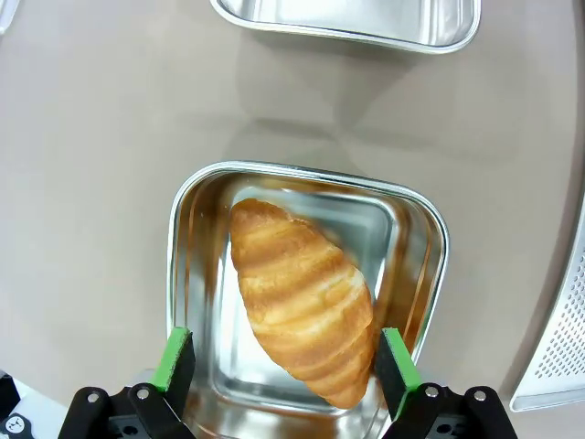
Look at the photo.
The range from the camera to the metal tin located at 385,224 is 0.18 m.
The range from the camera to the bread located at 307,301 is 0.16 m.
The range from the camera to the perforated tray located at 553,380 is 0.21 m.
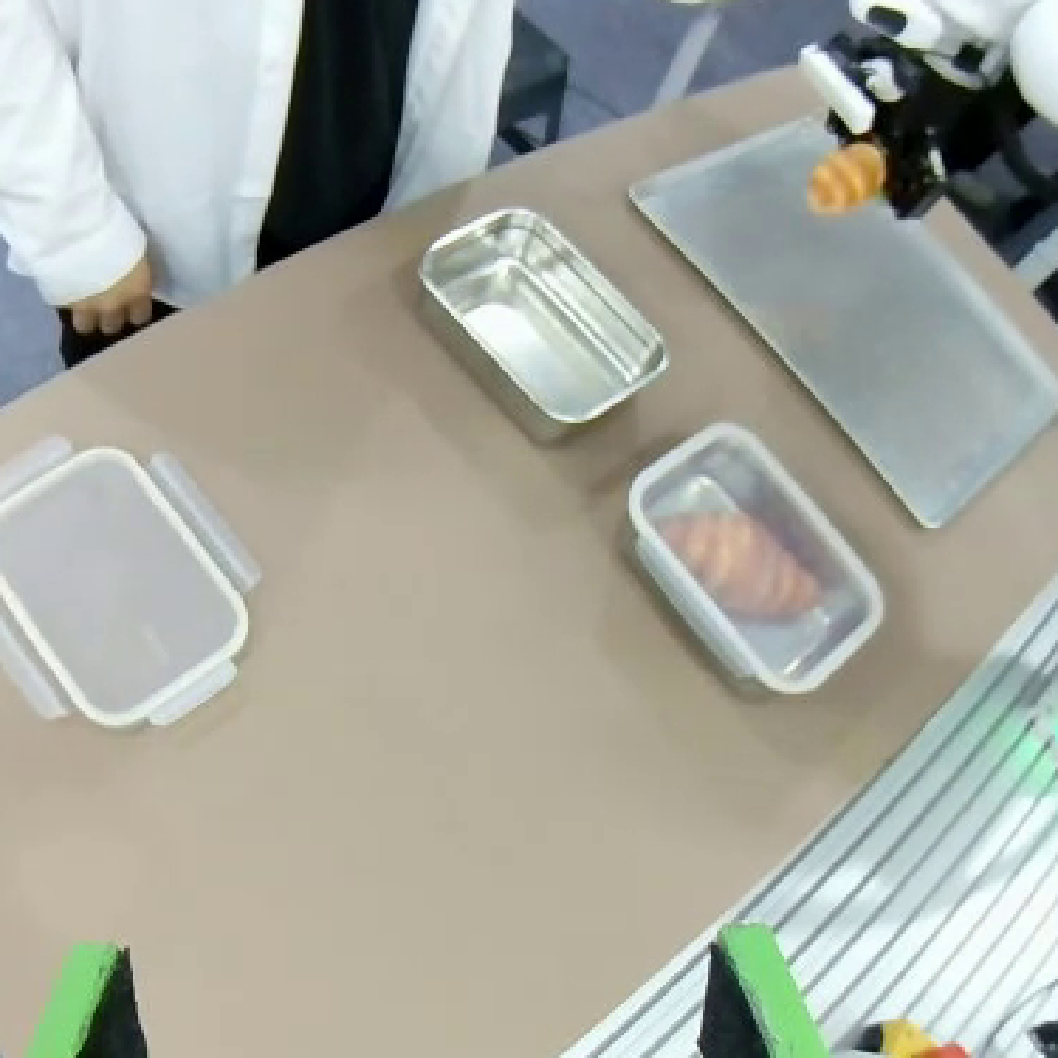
The range from the camera to the croissant located at 751,576 is 0.74 m.
The range from the camera to the clip-lock lid located at 94,562 is 0.67 m.
